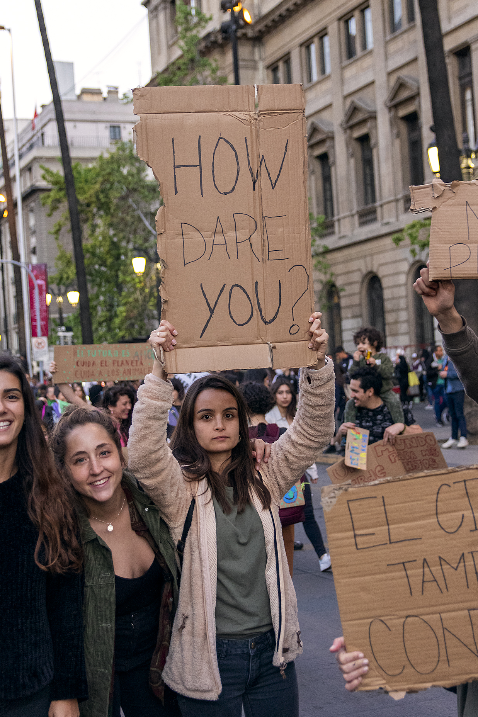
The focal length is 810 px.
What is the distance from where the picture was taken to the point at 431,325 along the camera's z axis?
83.8 ft

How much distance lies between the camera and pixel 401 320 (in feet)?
87.0

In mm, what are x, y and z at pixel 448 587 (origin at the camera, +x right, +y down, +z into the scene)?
(544, 594, 2109)

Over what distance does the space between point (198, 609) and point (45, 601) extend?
51 centimetres

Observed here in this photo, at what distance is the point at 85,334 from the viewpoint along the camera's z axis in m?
18.5

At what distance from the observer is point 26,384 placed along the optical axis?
2871 millimetres

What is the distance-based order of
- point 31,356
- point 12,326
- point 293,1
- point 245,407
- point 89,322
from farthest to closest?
point 12,326
point 31,356
point 293,1
point 89,322
point 245,407

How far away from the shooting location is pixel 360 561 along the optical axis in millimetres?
2120

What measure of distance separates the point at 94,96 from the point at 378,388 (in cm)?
6899

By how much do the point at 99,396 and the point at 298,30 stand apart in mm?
27248

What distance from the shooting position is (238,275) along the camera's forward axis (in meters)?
2.84

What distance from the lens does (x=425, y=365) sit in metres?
21.7

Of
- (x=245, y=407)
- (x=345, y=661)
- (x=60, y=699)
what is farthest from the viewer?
(x=245, y=407)

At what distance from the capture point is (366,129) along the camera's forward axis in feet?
92.7

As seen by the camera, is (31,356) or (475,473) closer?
(475,473)

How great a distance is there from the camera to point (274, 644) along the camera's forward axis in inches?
113

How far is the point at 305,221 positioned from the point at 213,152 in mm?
406

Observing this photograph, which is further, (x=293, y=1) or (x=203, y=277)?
(x=293, y=1)

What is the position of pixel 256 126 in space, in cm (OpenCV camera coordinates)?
(6, -82, 285)

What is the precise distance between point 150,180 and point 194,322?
32466mm

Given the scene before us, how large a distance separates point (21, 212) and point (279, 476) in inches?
2196

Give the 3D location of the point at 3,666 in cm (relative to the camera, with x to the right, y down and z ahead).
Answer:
(-73, 96, 253)

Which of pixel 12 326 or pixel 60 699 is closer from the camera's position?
pixel 60 699
